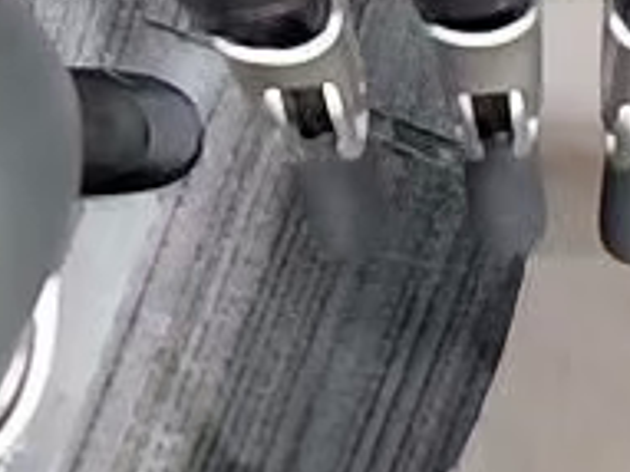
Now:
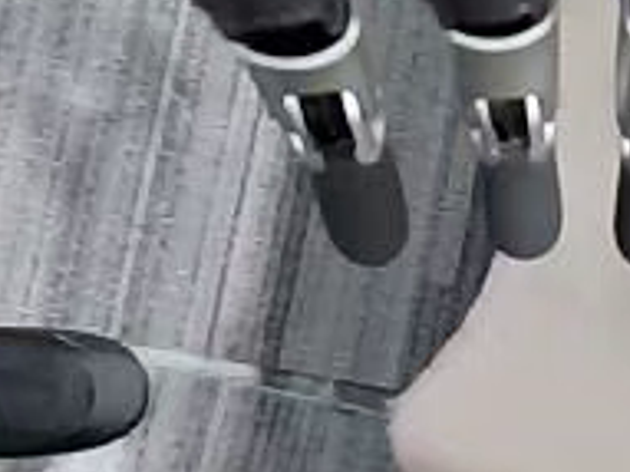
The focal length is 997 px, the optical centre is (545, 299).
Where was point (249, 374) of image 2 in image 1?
hidden
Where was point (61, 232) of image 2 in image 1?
out of view
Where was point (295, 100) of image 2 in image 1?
on the gripper
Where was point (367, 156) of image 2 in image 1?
on the gripper
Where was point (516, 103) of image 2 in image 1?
on the gripper
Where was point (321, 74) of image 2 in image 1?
on the gripper
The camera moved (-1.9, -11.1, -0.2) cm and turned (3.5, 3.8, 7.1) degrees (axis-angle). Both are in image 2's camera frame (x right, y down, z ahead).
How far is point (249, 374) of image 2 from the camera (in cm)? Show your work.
In image 1: hidden, so can't triangulate
Depth ≈ 59.8 cm
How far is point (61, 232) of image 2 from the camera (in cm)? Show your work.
In image 1: out of view, so can't triangulate
Depth ≈ 55.2 cm
